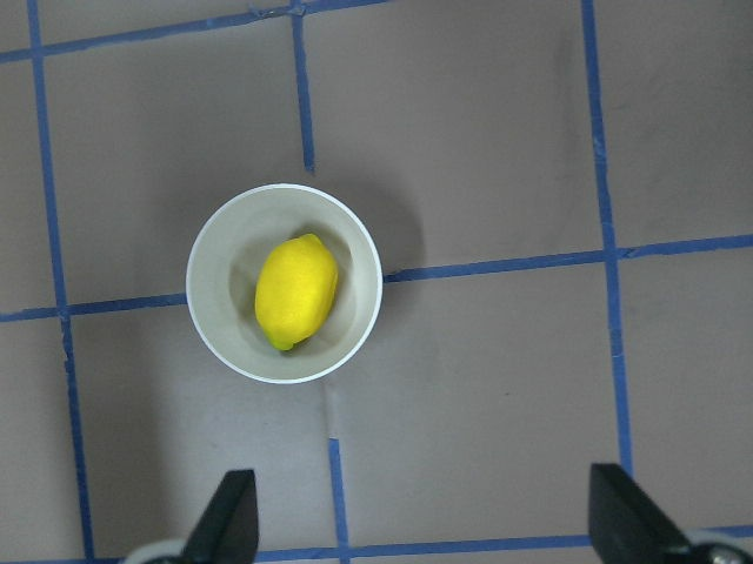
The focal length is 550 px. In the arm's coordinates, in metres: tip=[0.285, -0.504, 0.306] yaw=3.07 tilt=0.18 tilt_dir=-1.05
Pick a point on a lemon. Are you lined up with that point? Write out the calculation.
Lemon: at (297, 284)
Going straight down, the gripper lands at: (432, 362)
Offset right in the picture ≈ -0.101 m
Offset up in the picture ≈ 0.068 m
Picture right, in the arm's axes = (cos(yaw), sin(yaw)) = (cos(3.07), sin(3.07)) = (-0.997, 0.072)
Picture up, in the arm's axes = (-sin(yaw), cos(yaw)) = (-0.072, -0.997)
Move = offset right × picture right + offset up × picture up = -0.101 × (-0.997, 0.072) + 0.068 × (-0.072, -0.997) = (0.096, -0.075) m
Target = tip + move = (0.285, -0.504) + (0.096, -0.075) = (0.381, -0.579) m
Distance to move = √(0.096² + (-0.075)²) = 0.122 m
Lined up (within 0.02 m)? 0.122 ≥ 0.02, so no
